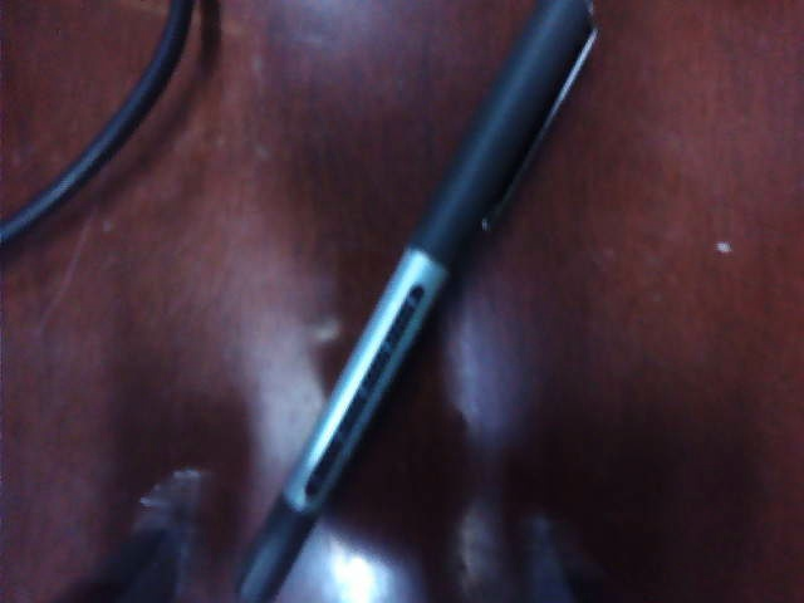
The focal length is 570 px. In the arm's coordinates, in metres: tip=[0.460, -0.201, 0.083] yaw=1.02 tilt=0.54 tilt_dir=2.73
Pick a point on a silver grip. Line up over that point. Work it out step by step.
Silver grip: at (378, 364)
Going straight down, the gripper lands at: (377, 486)
Offset right in the image ≈ 0.001 m
Offset up in the image ≈ 0.027 m
Image right, in the arm's axes = (cos(yaw), sin(yaw)) = (cos(1.02), sin(1.02)) = (0.523, 0.852)
Image up, in the arm's axes = (-sin(yaw), cos(yaw)) = (-0.852, 0.523)
Move = offset right * image right + offset up * image up = 0.001 * (0.523, 0.852) + 0.027 * (-0.852, 0.523) = (-0.022, 0.015) m
Goal = tip + move = (0.460, -0.201) + (-0.022, 0.015) = (0.438, -0.186) m
Length of the move = sqrt((-0.022)^2 + 0.015^2) = 0.027 m
Already lined up (within 0.02 m)? 0.027 >= 0.02, so no
